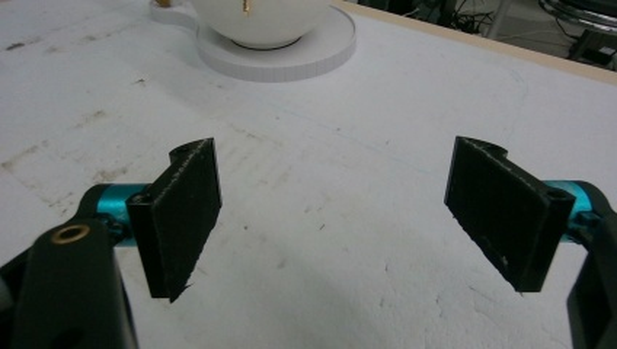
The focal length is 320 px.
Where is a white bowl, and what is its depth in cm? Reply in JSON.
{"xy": [264, 25], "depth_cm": 26.2}
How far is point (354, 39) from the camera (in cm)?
31.8
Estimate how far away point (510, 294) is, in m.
0.158
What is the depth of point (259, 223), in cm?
18.5
